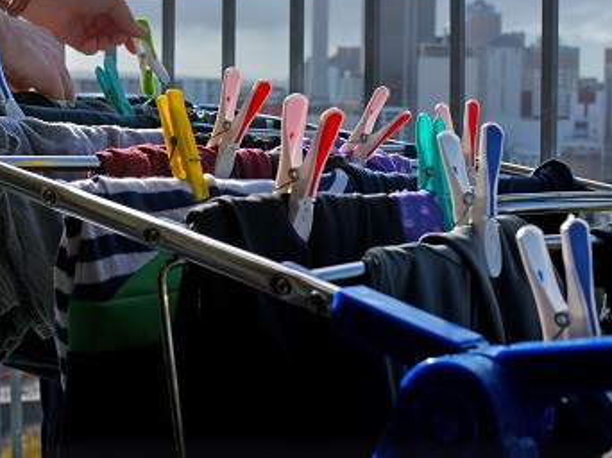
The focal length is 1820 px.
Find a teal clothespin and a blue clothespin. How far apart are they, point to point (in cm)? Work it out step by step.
Teal clothespin: at (433, 163), depth ≈ 112.4 cm
Blue clothespin: at (575, 278), depth ≈ 87.3 cm
Offset across the image ≈ 7.1 cm
Depth offset = 112.4 - 87.3 = 25.1 cm
Distance = √(offset across the image² + depth offset²) = √(7.1² + 25.1²) = 26.1 cm
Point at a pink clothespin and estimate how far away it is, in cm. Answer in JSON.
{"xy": [301, 167], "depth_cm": 103.0}
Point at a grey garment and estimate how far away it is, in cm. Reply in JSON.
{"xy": [4, 213], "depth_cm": 117.7}
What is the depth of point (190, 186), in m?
1.108
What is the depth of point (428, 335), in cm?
81.2
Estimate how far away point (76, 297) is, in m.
1.044
